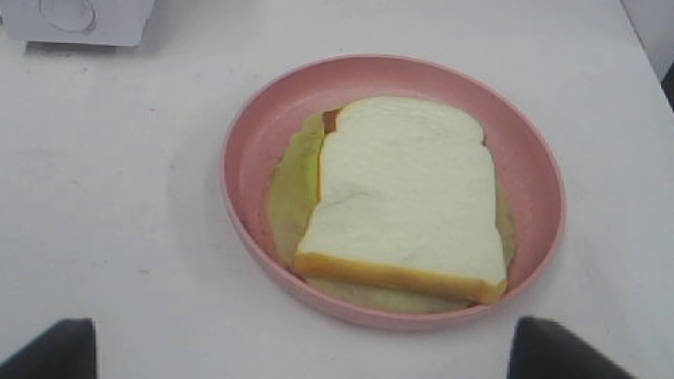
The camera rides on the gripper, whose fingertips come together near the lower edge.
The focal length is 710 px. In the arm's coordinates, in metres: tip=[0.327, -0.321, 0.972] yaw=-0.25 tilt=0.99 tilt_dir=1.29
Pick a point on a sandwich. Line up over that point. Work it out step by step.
Sandwich: pixel (406, 198)
Going straight down, the gripper lands: below the image
Error right in the image ≈ 0.072 m
Error up in the image ≈ 0.177 m
Image right, in the arm's axes = (cos(yaw), sin(yaw)) = (cos(-0.25), sin(-0.25)) = (0.969, -0.247)
Image up, in the arm's axes = (-sin(yaw), cos(yaw)) = (0.247, 0.969)
Move = error right × image right + error up × image up = 0.072 × (0.969, -0.247) + 0.177 × (0.247, 0.969) = (0.113, 0.154) m
New position = tip + move = (0.327, -0.321) + (0.113, 0.154) = (0.440, -0.167) m
Length of the move = √(0.113² + 0.154²) = 0.191 m
Lined up to begin with (within 0.02 m)? 0.191 ≥ 0.02, so no
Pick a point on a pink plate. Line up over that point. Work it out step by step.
Pink plate: pixel (256, 140)
Going straight down, the gripper lands: below the image
Error right in the image ≈ -0.012 m
Error up in the image ≈ 0.249 m
Image right, in the arm's axes = (cos(yaw), sin(yaw)) = (cos(-0.25), sin(-0.25)) = (0.969, -0.247)
Image up, in the arm's axes = (-sin(yaw), cos(yaw)) = (0.247, 0.969)
Move = error right × image right + error up × image up = -0.012 × (0.969, -0.247) + 0.249 × (0.247, 0.969) = (0.050, 0.244) m
New position = tip + move = (0.327, -0.321) + (0.050, 0.244) = (0.377, -0.077) m
Length of the move = √(0.050² + 0.244²) = 0.249 m
Lined up to begin with (within 0.02 m)? 0.249 ≥ 0.02, so no
